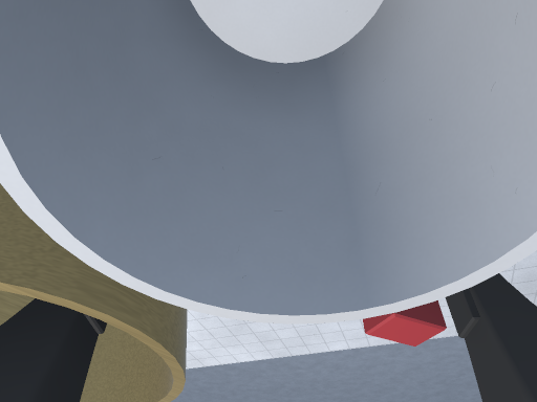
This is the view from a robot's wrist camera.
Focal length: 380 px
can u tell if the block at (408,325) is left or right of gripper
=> right
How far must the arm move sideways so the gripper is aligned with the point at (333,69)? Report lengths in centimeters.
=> 1.6 centimeters right
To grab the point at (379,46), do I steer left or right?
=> right
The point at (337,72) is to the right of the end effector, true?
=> yes
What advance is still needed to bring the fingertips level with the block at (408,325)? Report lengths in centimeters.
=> 3.8 centimeters
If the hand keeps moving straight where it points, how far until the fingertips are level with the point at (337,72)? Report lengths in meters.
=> 0.040 meters
